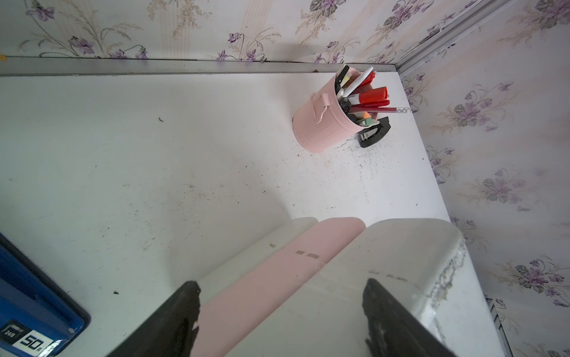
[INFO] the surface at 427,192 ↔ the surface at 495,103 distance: 267 mm
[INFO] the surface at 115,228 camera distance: 231 mm
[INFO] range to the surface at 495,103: 519 mm
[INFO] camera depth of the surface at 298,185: 361 mm
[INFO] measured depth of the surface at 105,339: 210 mm
